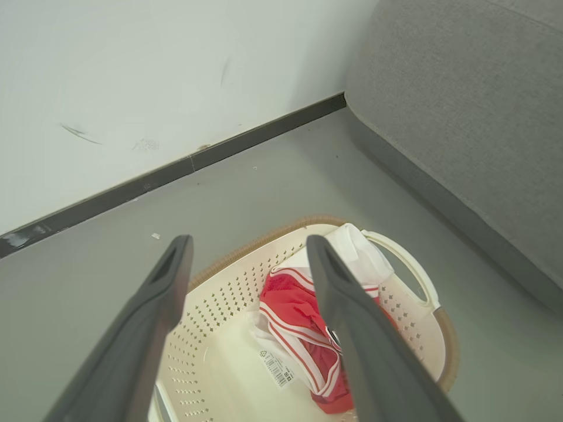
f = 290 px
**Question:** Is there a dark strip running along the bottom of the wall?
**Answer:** Yes, a dark baseboard runs along the bottom of the wall.

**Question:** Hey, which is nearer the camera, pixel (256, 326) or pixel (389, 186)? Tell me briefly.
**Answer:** Pixel (256, 326) is closest.

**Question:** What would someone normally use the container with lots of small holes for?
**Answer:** Holding or carrying laundry

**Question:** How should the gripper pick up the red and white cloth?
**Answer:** Pinch a raised fold of the fabric and lift it gently straight up so it doesn't snag.

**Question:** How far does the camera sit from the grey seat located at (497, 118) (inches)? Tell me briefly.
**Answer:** Maybe 13.3 inches.

